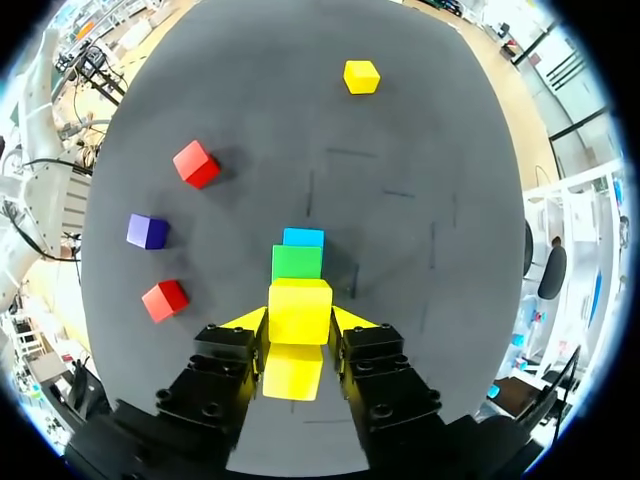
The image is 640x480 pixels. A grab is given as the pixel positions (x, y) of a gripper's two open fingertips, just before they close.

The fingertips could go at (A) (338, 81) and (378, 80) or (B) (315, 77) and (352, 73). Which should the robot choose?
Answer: A

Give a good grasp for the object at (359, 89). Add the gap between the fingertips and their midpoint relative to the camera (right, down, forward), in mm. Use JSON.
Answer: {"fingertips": [[341, 87], [382, 88]], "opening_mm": 52, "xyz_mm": [64, -166, 193]}

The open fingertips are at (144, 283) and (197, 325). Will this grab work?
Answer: Yes

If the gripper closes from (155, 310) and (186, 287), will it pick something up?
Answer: Yes

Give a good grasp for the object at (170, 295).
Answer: [[155, 281], [184, 321]]

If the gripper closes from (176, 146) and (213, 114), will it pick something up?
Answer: No

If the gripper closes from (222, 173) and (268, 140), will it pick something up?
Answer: No

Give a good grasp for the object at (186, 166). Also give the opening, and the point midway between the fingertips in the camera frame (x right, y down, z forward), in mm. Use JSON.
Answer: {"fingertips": [[180, 185], [221, 150]], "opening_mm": 53, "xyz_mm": [-103, -64, 182]}

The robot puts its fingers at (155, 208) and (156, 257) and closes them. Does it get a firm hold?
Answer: Yes

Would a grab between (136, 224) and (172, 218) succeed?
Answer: Yes

